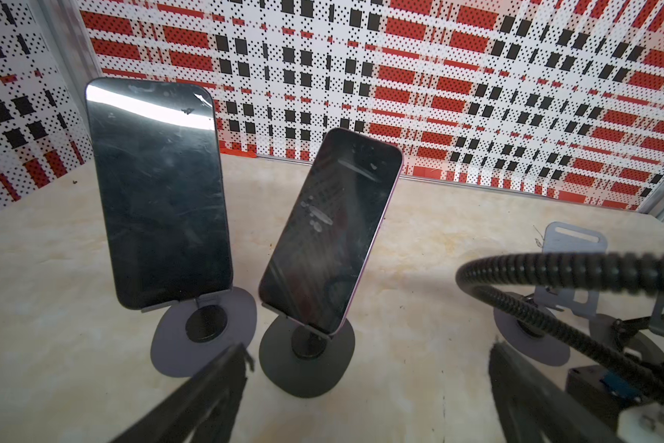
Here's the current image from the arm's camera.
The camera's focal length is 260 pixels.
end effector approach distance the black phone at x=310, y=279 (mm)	92
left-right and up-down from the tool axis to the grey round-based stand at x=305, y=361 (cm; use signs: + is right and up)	-5.4, -12.5
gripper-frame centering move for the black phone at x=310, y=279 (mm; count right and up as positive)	-41, -42
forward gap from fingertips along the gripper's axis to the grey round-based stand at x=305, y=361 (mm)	88
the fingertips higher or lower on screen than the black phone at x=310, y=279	lower
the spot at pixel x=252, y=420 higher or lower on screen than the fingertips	lower
